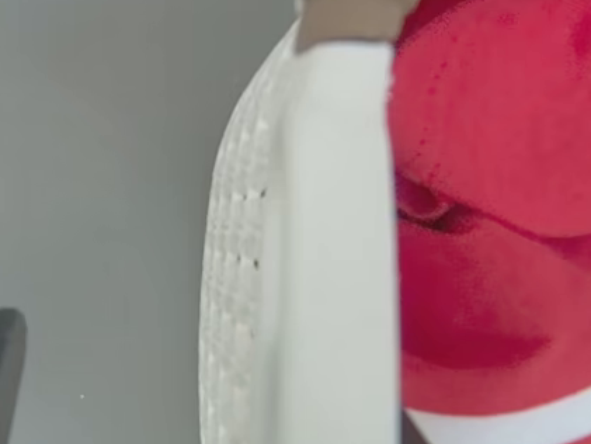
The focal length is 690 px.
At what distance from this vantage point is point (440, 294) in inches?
5.01

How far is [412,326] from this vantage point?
12.8 cm

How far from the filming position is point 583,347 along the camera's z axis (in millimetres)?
131

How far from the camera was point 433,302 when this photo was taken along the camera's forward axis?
0.127 metres

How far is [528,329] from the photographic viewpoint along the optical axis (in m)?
0.127

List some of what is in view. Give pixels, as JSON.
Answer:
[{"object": "laundry basket", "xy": [333, 373]}]

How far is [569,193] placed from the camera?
0.134 m

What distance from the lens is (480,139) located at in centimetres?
12.2

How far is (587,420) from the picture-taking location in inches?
5.14
